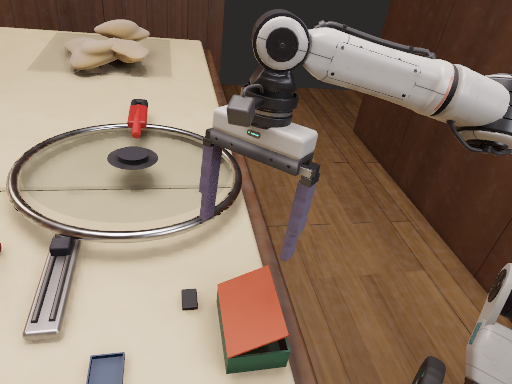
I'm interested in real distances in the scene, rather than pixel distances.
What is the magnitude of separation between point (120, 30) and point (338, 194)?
1479 millimetres

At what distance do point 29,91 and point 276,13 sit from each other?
1.13 m

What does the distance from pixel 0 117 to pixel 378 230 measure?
176.9 centimetres

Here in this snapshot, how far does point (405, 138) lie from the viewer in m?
2.42

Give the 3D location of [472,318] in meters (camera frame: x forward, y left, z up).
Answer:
(1.688, -0.942, -0.550)

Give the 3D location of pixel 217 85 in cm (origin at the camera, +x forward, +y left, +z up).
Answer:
(160.5, 15.9, 44.1)

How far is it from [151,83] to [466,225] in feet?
5.34

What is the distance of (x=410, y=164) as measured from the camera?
237.6cm

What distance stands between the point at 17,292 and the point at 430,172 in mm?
2103

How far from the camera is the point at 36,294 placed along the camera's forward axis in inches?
24.01

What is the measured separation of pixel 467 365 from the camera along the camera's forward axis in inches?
39.34

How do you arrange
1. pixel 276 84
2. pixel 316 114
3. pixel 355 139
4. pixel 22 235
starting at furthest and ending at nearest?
pixel 316 114
pixel 355 139
pixel 22 235
pixel 276 84

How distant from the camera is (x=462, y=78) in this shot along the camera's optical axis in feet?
1.44

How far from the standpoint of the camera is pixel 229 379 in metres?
0.55

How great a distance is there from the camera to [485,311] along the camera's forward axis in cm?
102.6

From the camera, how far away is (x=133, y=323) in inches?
23.93

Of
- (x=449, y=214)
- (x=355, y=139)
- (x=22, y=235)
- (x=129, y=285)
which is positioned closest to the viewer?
(x=129, y=285)

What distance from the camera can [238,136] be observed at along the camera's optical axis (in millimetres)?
482

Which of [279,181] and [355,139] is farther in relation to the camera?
[355,139]

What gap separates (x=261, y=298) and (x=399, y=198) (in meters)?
2.01

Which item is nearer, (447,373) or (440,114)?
(440,114)

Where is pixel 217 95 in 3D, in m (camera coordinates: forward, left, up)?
(1.519, 0.151, 0.378)
